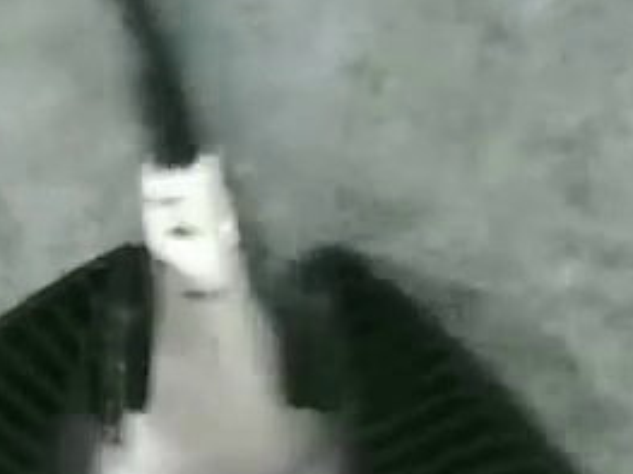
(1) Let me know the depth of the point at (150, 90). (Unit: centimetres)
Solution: Roughly 10.9 cm.
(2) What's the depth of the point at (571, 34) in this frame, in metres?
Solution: Roughly 0.088 m.
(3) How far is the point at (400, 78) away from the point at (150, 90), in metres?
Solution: Roughly 0.027 m.
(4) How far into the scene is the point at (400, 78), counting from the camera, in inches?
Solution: Roughly 3.8 in.
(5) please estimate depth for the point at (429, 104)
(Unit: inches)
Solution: Roughly 3.8 in.
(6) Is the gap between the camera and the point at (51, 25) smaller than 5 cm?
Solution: No.
